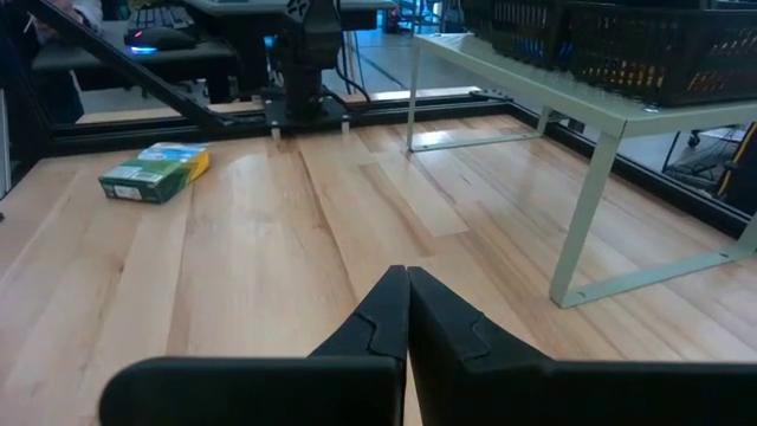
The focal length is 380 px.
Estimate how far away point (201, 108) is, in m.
0.543
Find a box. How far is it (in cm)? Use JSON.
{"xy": [148, 179], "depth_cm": 40.8}
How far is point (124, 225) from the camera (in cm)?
38.2
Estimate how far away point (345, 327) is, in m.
0.069
